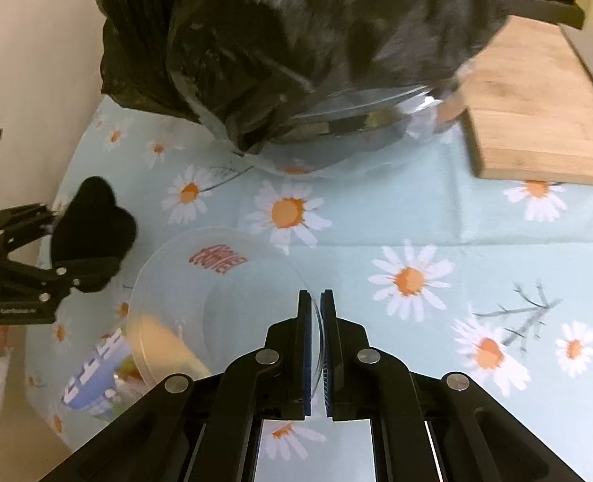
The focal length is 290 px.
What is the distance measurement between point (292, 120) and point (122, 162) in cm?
31.0

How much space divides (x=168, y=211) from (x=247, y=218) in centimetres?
9.2

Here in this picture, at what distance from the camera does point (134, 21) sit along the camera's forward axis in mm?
85

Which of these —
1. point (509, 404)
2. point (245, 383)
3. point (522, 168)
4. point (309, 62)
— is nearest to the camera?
point (245, 383)

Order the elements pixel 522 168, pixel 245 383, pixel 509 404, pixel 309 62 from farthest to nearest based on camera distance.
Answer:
pixel 522 168 → pixel 509 404 → pixel 309 62 → pixel 245 383

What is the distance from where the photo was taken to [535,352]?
0.135 meters

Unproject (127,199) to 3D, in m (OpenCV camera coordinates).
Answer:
(-0.196, -0.045, 0.295)

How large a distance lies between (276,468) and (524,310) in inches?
8.05

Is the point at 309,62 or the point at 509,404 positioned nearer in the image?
the point at 309,62

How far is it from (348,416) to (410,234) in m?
0.147

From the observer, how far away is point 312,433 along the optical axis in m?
0.165

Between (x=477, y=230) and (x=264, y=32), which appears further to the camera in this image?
(x=477, y=230)

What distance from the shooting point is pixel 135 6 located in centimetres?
7.6

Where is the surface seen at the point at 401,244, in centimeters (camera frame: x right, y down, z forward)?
(7.1, 0.3, 19.0)

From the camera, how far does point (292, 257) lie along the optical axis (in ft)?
0.692

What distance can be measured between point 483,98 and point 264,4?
208mm

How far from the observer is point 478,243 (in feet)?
0.565

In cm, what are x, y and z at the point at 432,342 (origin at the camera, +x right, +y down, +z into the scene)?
(8.6, 6.6, 16.3)

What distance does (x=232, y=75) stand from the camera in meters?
0.101

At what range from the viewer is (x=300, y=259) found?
8.22 inches

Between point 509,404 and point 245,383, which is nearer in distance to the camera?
point 245,383

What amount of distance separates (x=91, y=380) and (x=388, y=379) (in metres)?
0.184

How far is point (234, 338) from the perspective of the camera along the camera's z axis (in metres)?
0.195
